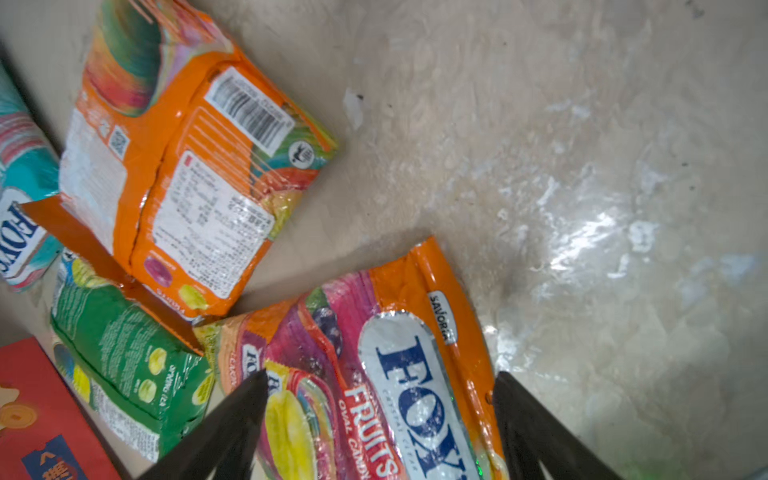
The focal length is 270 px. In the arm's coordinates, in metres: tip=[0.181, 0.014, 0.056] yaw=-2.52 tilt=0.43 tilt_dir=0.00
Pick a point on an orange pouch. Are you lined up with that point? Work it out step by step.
Orange pouch: pixel (195, 155)
Spot straight below the gripper: (390, 362)
Gap right in the picture ~ -0.092 m
Gap up in the picture ~ 0.077 m
Picture right, in the arm's axes = (cos(yaw), sin(yaw)) = (cos(-2.52), sin(-2.52)) = (-0.813, -0.582)
Picture up, in the arm's axes = (-sin(yaw), cos(yaw)) = (0.582, -0.813)
Move = gap right * picture right + gap up * picture up = -0.092 * (-0.813, -0.582) + 0.077 * (0.582, -0.813) = (0.120, -0.009) m
Target = tip + move = (0.181, 0.014) + (0.120, -0.009) = (0.301, 0.005) m
Length of the move = sqrt(0.120**2 + (-0.009)**2) = 0.120 m
Lined up (within 0.02 m)? 0.120 >= 0.02, so no
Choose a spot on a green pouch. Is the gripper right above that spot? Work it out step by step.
Green pouch: pixel (129, 369)
Spot straight below the gripper: (390, 362)
Gap right in the picture ~ -0.171 m
Gap up in the picture ~ -0.043 m
Picture right, in the arm's axes = (cos(yaw), sin(yaw)) = (cos(-2.52), sin(-2.52)) = (-0.813, -0.582)
Picture up, in the arm's axes = (-sin(yaw), cos(yaw)) = (0.582, -0.813)
Move = gap right * picture right + gap up * picture up = -0.171 * (-0.813, -0.582) + (-0.043) * (0.582, -0.813) = (0.114, 0.134) m
Target = tip + move = (0.181, 0.014) + (0.114, 0.134) = (0.295, 0.148) m
Length of the move = sqrt(0.114**2 + 0.134**2) = 0.176 m
Lined up (within 0.02 m)? 0.176 >= 0.02, so no
